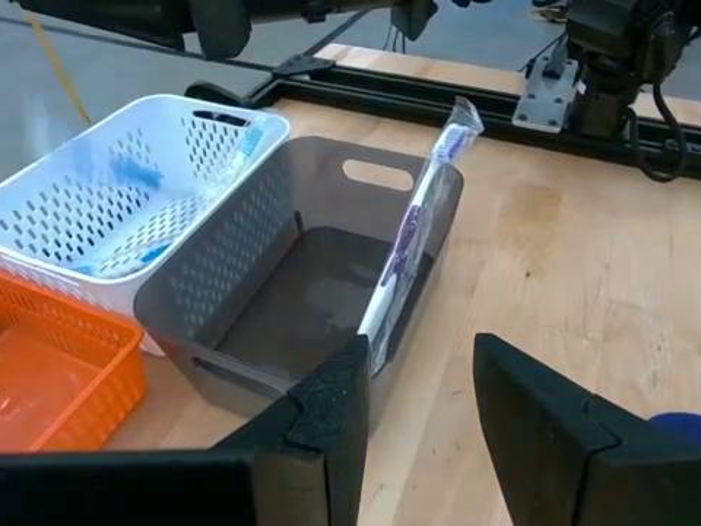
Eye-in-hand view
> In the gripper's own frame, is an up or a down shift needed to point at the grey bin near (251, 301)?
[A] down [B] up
A
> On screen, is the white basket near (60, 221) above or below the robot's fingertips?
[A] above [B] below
A
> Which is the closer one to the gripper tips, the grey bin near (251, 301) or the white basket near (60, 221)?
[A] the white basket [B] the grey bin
B
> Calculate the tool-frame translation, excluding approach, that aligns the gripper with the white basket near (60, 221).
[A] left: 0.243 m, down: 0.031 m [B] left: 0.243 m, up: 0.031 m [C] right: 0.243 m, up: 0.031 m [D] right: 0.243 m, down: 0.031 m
A
